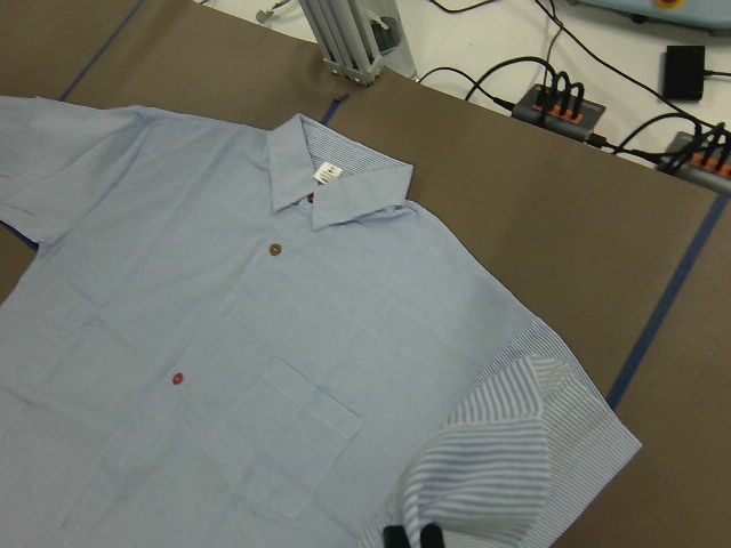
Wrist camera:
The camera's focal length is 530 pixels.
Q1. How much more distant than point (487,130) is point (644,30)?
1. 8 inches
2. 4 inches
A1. 2

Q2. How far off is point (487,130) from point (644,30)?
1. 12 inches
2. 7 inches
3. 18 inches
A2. 1

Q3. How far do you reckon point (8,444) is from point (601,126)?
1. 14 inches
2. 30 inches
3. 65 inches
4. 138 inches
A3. 2

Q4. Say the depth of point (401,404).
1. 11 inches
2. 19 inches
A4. 2

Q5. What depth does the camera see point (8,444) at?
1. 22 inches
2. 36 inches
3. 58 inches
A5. 1

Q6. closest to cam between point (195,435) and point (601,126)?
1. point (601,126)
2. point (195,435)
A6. 2

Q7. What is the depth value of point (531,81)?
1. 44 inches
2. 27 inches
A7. 2

